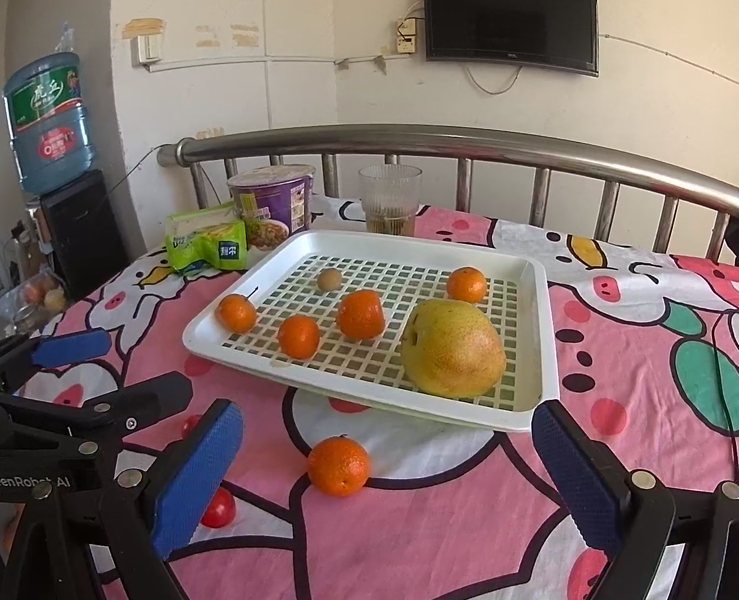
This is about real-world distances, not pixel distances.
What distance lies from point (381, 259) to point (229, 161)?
1.914 feet

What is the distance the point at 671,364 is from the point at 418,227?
41.9cm

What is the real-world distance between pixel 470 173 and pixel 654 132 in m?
1.277

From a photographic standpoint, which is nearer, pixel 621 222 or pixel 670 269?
pixel 670 269

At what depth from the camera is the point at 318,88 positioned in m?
1.490

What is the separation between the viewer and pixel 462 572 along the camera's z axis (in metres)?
0.159

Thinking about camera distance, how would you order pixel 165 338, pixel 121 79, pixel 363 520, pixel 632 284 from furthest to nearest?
pixel 121 79
pixel 632 284
pixel 165 338
pixel 363 520

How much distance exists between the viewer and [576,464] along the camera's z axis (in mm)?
75

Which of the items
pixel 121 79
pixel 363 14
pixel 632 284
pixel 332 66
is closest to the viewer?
pixel 632 284

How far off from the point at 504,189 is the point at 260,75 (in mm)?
1165

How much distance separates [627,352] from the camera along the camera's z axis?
29.7cm

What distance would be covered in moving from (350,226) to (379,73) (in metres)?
1.339

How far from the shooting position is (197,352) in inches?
11.04

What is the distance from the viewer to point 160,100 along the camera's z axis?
797 millimetres

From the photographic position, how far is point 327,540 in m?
0.182

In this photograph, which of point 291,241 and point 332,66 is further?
point 332,66

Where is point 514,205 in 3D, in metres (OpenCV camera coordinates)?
(0.675, -0.444, 1.556)

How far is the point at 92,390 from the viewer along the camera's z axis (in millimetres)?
280

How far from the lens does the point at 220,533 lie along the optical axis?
0.182 metres

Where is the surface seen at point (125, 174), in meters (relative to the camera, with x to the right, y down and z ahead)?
(-0.669, -0.339, 0.781)

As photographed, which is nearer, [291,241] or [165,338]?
[165,338]

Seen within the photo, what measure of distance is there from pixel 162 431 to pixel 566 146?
2.256ft

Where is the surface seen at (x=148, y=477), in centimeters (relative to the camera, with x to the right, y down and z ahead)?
(-5.4, 4.3, 6.8)
